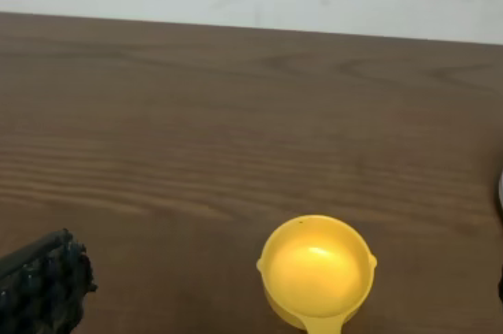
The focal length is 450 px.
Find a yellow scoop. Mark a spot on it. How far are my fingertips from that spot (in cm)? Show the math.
Where the fingertips would meet: pixel (295, 263), depth ≈ 9.5 cm
Yellow scoop: pixel (315, 264), depth ≈ 27.5 cm
Forward = object depth − fingertip depth = 27.5 − 9.5 = 18.0 cm
Right of the fingertips ≈ 1.1 cm
Down from the fingertips ≈ 6.4 cm
Total distance = √(forward² + right² + down²) = √(18.0² + 1.1² + 6.4²) = 19.1 cm
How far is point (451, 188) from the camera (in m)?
0.359
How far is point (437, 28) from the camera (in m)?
0.608
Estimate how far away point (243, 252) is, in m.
0.294
